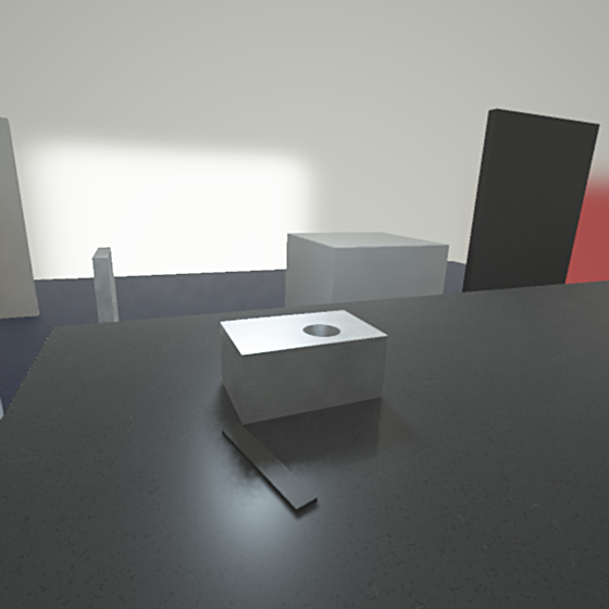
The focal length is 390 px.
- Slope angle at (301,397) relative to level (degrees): 90
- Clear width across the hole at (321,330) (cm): 4.0
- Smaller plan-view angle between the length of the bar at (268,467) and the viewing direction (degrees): 38
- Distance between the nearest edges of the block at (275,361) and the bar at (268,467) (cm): 0.4
